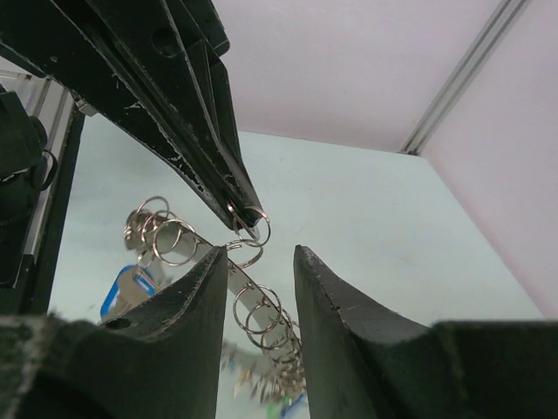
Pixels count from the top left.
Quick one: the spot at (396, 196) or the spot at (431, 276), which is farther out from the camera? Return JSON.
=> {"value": "spot at (396, 196)"}
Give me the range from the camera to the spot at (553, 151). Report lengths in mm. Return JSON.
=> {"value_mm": 618}
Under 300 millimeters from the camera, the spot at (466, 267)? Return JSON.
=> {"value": false}
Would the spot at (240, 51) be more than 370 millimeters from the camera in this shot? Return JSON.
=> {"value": true}
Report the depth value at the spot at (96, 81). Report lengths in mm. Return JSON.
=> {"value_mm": 119}
